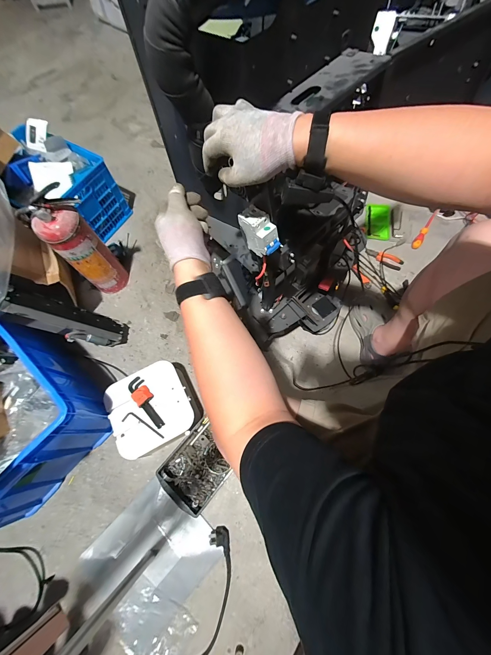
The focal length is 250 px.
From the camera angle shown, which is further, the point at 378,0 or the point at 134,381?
the point at 378,0

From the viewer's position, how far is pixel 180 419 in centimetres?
78.1

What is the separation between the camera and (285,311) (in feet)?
2.737

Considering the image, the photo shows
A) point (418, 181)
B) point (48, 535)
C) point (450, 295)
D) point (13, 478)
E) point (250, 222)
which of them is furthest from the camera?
point (48, 535)

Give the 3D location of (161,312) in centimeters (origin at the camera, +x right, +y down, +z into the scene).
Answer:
(-34.0, -5.9, 102.8)

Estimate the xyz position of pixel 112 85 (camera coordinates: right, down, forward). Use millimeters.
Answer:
(-808, -1472, 1552)

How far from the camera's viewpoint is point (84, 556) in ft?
2.481

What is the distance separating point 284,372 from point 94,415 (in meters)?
0.612

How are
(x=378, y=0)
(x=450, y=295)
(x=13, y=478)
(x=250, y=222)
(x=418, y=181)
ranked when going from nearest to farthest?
(x=418, y=181) < (x=250, y=222) < (x=450, y=295) < (x=13, y=478) < (x=378, y=0)

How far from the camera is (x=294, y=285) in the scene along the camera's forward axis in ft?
2.828

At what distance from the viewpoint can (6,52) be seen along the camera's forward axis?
1.624m

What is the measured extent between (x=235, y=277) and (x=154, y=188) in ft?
3.865

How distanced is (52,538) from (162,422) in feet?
1.584

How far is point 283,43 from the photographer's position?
368 millimetres

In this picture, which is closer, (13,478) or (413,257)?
(13,478)

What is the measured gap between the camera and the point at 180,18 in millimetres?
290

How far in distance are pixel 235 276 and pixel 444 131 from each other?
287 mm

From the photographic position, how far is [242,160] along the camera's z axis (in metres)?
0.338

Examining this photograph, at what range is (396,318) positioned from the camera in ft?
2.377

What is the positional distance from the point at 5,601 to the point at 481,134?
1.442m

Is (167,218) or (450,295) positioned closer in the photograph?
(167,218)

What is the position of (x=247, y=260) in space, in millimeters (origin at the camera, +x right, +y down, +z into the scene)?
(5, -161, 608)

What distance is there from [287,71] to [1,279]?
819 mm
